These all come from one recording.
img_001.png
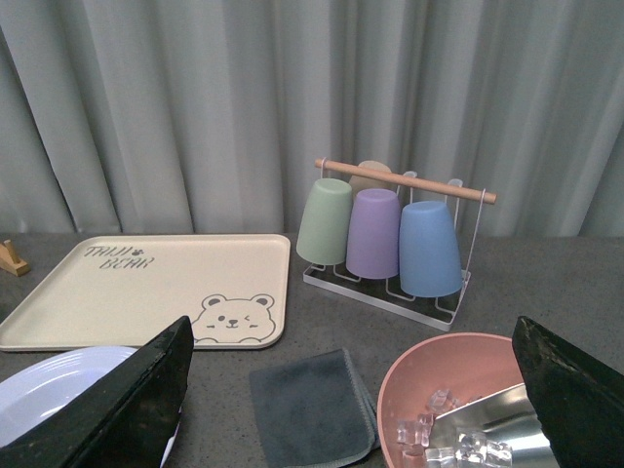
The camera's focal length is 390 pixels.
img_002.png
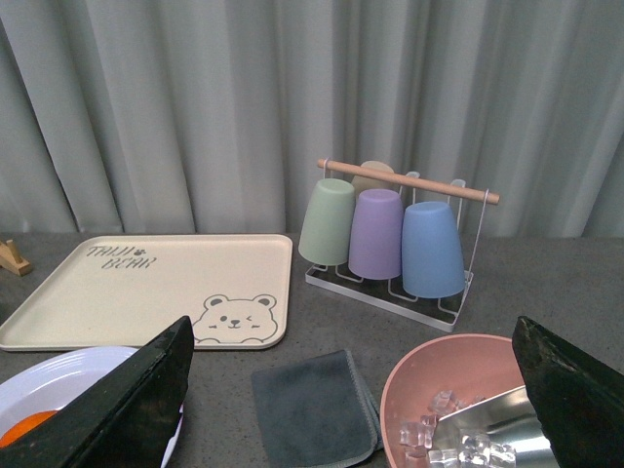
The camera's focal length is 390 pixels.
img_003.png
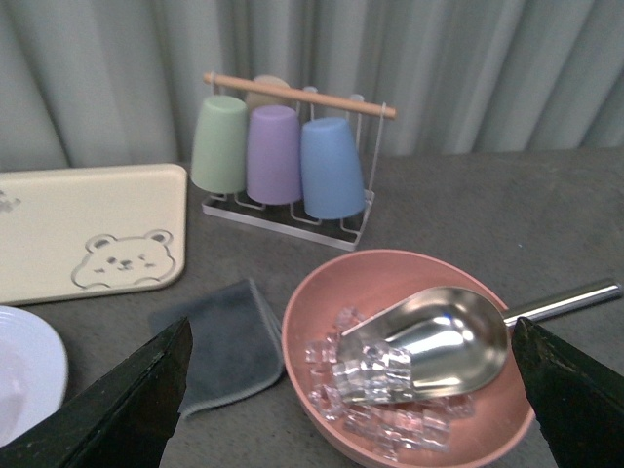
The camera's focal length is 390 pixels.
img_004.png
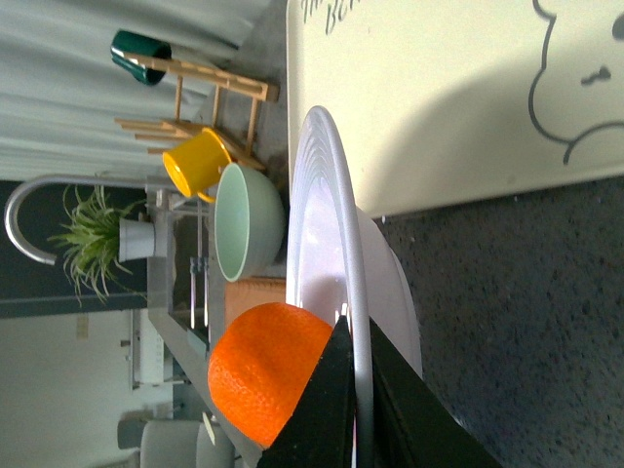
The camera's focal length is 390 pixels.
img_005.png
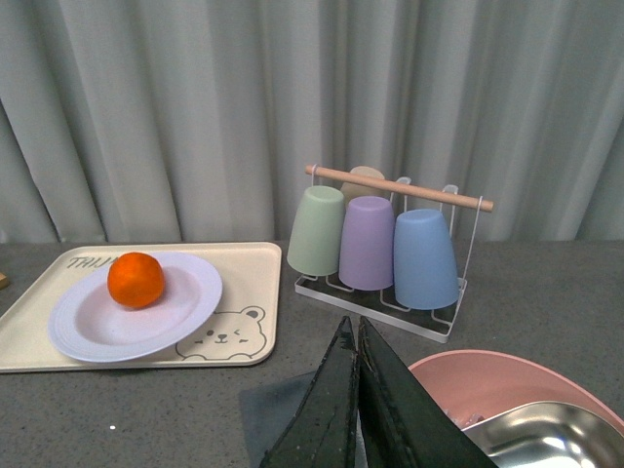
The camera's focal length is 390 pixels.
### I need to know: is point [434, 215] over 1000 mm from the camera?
No

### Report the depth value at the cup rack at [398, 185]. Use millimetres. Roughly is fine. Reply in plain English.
519 mm, roughly.

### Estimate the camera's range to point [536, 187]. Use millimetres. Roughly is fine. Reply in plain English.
Somewhere near 711 mm.

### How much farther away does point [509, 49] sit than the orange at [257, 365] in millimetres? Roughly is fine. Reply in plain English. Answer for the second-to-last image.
28 mm, approximately.

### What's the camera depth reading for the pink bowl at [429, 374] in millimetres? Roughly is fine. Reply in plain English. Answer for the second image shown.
It's 380 mm away.

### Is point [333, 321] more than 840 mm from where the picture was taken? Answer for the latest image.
No

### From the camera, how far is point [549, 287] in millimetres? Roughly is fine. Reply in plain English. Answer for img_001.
The depth is 606 mm.

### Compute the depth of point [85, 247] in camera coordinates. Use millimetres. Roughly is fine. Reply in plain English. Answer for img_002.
Roughly 706 mm from the viewpoint.

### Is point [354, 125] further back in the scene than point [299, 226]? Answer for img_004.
Yes

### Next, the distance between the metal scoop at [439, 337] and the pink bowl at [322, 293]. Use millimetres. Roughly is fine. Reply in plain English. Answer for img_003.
Roughly 112 mm in a straight line.

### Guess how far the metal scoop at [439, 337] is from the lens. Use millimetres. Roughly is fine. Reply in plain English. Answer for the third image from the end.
339 mm, roughly.

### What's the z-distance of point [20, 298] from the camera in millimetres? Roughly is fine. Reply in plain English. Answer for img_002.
Roughly 591 mm from the viewpoint.

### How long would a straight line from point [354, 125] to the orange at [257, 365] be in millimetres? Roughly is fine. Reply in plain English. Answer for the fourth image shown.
Somewhere around 219 mm.

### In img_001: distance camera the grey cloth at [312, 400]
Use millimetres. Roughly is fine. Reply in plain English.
Estimated at 422 mm.

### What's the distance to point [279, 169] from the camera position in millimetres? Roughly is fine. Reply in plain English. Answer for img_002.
I'd estimate 706 mm.

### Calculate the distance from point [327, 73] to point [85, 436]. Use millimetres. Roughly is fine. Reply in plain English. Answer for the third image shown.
It comes to 693 mm.

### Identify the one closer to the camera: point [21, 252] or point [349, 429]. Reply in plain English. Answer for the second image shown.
The closer one is point [349, 429].

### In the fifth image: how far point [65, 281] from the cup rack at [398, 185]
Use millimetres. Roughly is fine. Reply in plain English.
Estimated: 545 mm.

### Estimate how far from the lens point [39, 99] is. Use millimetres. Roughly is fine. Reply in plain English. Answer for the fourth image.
The camera is 746 mm from point [39, 99].

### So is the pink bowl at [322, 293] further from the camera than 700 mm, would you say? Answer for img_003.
No

